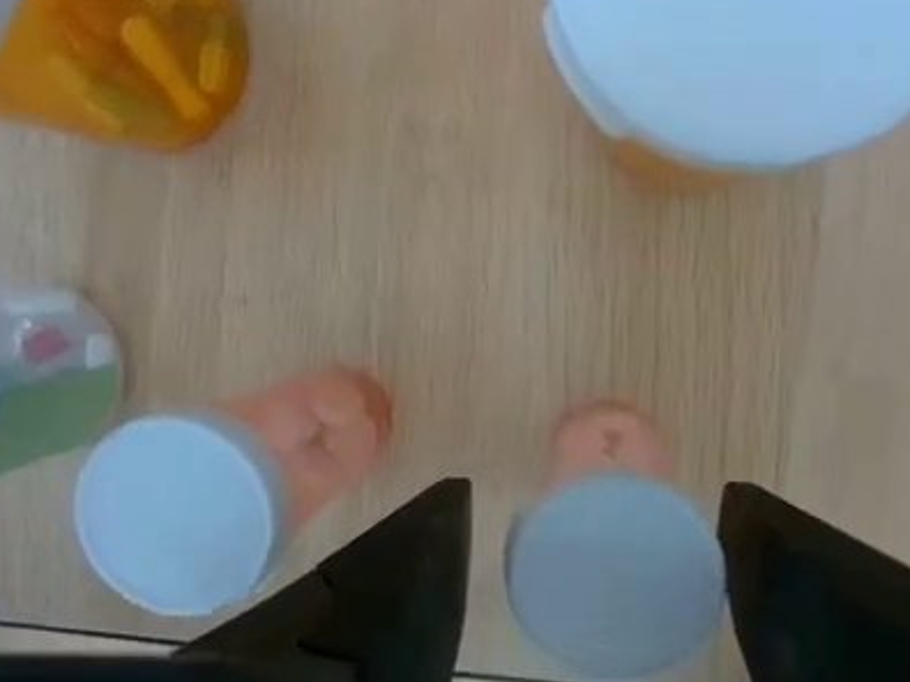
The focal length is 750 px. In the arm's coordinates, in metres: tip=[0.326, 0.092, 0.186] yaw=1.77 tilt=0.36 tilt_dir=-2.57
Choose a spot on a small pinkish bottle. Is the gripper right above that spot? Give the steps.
Small pinkish bottle: pixel (611, 570)
Spot straight below the gripper: (600, 518)
Error right in the image: about 0.003 m
Error up in the image: about -0.001 m
Image right, in the arm's axes = (cos(yaw), sin(yaw)) = (cos(1.77), sin(1.77)) = (-0.198, 0.980)
Image up, in the arm's axes = (-sin(yaw), cos(yaw)) = (-0.980, -0.198)
Move = error right * image right + error up * image up = 0.003 * (-0.198, 0.980) + (-0.001) * (-0.980, -0.198) = (0.000, 0.003) m
Goal = tip + move = (0.326, 0.092) + (0.000, 0.003) = (0.326, 0.095) m
Length of the move = sqrt(0.000^2 + 0.003^2) = 0.003 m
Lined up (within 0.02 m)? 0.003 < 0.02, so yes
